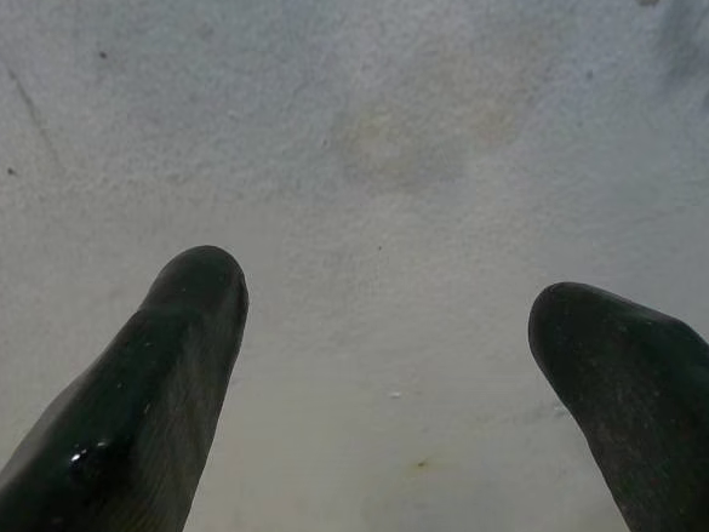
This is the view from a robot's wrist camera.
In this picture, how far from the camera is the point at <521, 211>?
178 millimetres.
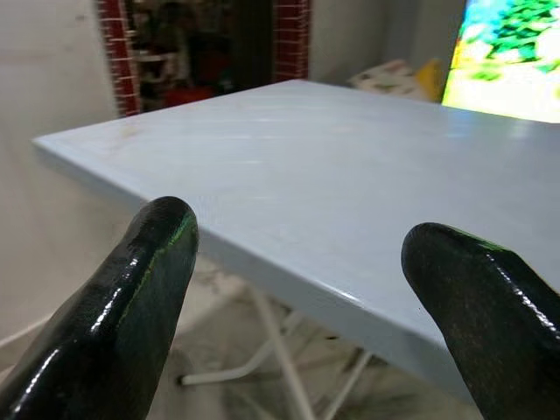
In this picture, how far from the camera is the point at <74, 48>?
934 millimetres.
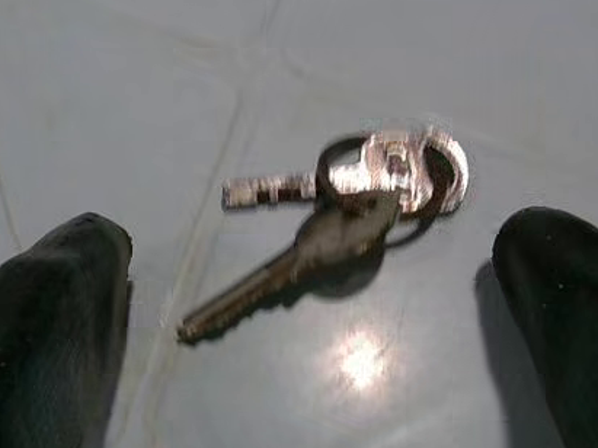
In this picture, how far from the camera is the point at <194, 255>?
117 millimetres.
